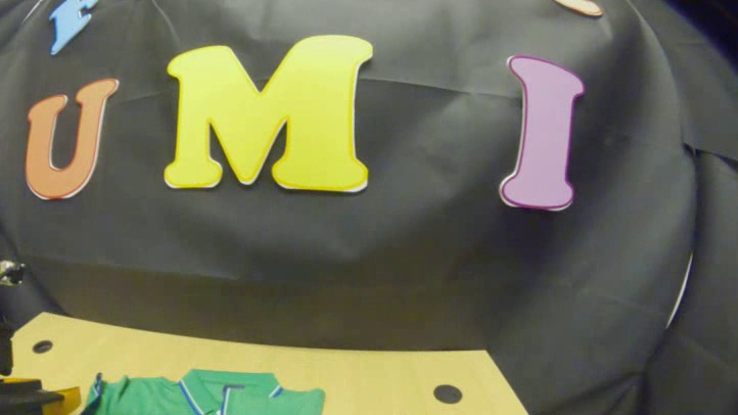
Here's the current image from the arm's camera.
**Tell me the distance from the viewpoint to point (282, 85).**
19.0 inches.

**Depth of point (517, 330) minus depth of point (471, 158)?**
3.3 inches.

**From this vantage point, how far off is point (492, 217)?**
20.6 inches.

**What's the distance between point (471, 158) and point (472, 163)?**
0.3 inches.

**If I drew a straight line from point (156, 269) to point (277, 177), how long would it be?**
11.7 inches.

